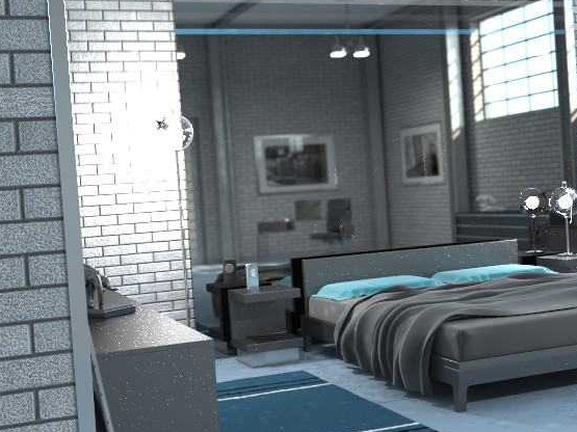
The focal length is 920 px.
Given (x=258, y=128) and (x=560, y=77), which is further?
(x=560, y=77)

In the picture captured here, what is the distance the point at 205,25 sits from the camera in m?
6.58

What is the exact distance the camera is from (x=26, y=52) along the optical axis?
1.98 meters

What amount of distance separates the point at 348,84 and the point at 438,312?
2.50 meters

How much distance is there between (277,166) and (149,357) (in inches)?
147

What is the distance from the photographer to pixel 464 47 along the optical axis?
7301 millimetres

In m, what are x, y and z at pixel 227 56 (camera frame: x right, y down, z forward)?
(-0.44, -1.15, 6.64)

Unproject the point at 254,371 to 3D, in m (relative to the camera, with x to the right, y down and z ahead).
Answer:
(-0.23, 1.03, 6.10)

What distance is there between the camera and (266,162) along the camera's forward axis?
6.74 meters

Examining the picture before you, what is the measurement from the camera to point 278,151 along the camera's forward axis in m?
6.78

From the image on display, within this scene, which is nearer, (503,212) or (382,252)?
(382,252)

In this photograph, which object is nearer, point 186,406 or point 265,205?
point 186,406

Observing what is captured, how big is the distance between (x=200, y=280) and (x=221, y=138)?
1030 mm

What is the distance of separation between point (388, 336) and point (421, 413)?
2.06ft

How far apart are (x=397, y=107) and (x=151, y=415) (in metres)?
4.43

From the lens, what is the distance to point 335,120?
6927 millimetres

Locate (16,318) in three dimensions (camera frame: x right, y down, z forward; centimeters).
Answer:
(-58, 22, 197)

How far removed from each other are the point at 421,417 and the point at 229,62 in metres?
3.14

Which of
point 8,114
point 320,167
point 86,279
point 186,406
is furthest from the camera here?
point 320,167

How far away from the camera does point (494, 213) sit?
7.41 metres

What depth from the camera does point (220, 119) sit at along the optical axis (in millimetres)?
6627

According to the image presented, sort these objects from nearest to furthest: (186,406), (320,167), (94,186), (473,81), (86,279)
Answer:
1. (186,406)
2. (86,279)
3. (94,186)
4. (320,167)
5. (473,81)

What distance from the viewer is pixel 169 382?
3.18 metres
